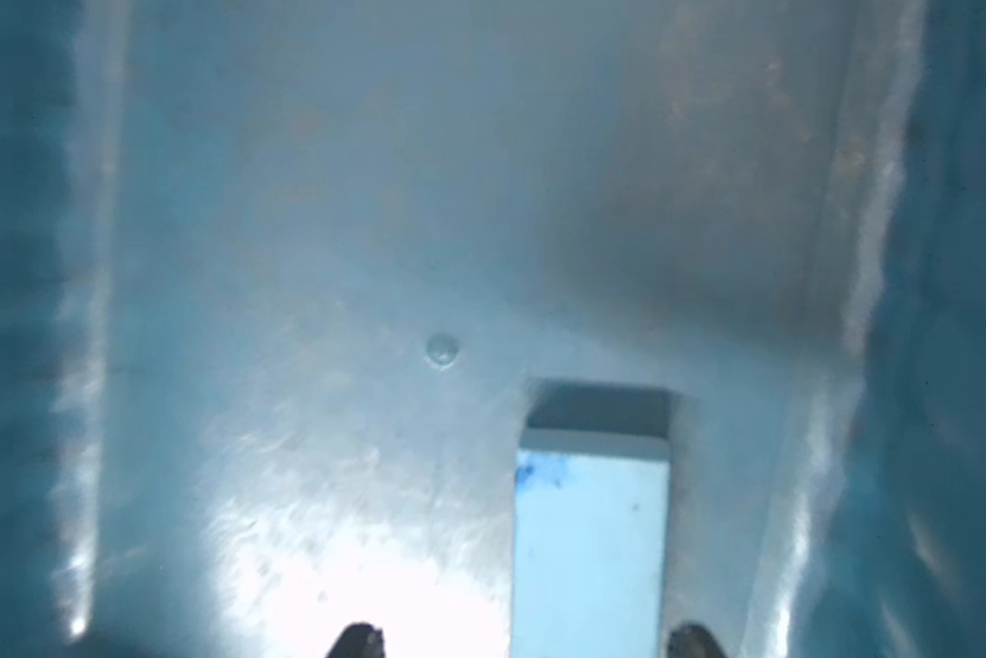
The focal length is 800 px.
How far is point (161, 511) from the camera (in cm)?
14.6
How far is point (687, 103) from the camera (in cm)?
12.6
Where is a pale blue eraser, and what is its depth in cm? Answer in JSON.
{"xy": [595, 479], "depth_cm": 12.6}
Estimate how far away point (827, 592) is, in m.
0.129
